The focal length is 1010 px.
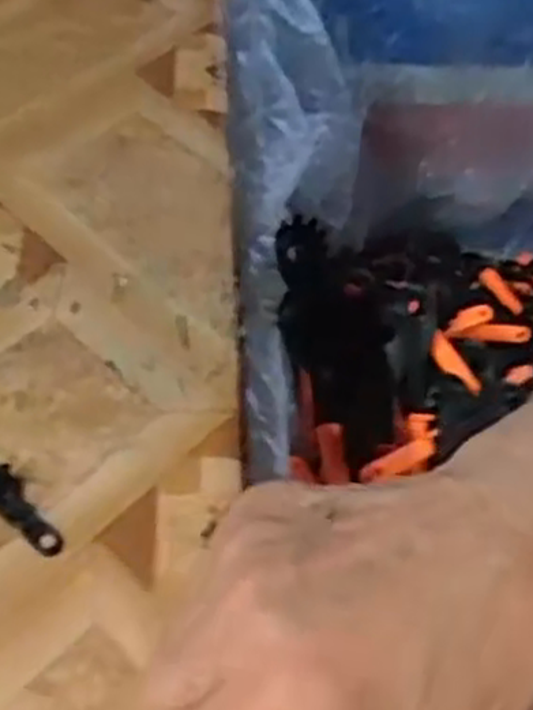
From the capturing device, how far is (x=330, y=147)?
3.013 feet

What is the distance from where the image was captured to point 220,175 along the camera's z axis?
1.482 feet

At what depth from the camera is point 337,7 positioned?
1160 mm

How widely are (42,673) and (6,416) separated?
0.328 feet

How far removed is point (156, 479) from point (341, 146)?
63.9 centimetres

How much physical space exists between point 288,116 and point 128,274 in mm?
471

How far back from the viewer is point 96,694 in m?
0.300

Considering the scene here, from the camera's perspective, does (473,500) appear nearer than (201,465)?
Yes

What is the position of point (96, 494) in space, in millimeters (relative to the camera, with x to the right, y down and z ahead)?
(-59, 48, 347)

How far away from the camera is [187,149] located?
1.528 feet

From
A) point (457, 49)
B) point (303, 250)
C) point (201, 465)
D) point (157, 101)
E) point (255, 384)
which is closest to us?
point (201, 465)

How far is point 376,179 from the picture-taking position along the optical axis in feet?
4.010

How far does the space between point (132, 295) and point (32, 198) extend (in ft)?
0.233

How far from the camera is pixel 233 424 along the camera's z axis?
0.370 m

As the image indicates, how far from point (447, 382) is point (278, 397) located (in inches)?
5.16

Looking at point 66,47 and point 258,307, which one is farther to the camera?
point 258,307

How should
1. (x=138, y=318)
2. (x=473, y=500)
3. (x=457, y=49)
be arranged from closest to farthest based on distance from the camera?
(x=473, y=500), (x=138, y=318), (x=457, y=49)

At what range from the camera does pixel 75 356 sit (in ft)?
1.259

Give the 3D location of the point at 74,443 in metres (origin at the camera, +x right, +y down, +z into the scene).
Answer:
(-0.069, 0.032, 0.358)

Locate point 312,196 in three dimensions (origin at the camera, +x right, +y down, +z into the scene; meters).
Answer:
(0.042, -0.146, 0.948)

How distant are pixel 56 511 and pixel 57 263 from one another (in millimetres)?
115

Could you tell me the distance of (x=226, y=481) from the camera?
1.148ft

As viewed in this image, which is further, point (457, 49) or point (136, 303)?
point (457, 49)
